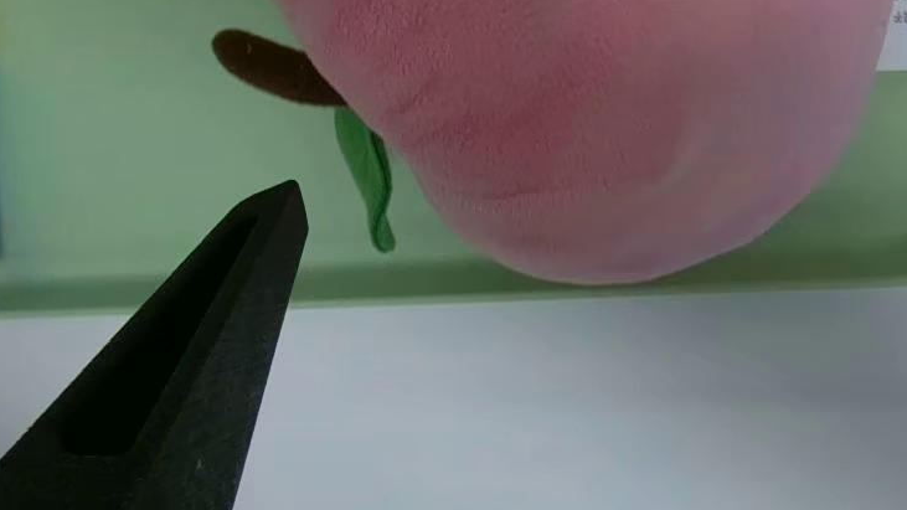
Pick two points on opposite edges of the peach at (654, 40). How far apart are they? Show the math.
Physical span ≈ 9.6 cm
Endpoints: (299, 40), (882, 40)
Span in pixels = 882 − 299 = 583 px
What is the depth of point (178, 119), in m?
0.23
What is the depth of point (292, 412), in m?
0.28
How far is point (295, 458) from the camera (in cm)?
28.5
